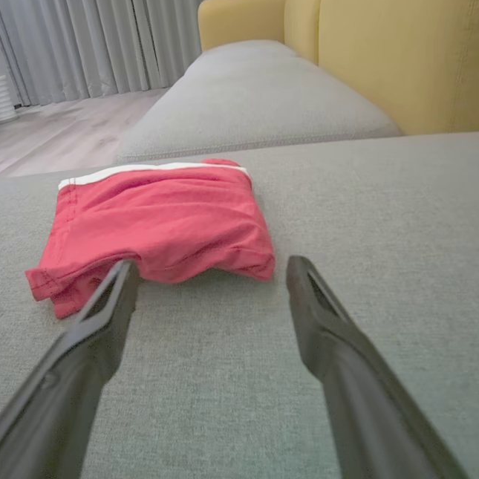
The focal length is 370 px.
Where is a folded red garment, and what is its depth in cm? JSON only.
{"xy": [155, 223], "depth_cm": 23.9}
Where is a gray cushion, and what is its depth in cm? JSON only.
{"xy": [473, 278], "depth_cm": 22.1}
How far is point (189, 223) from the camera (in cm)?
23.1
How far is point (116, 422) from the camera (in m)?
0.183
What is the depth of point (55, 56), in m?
3.667
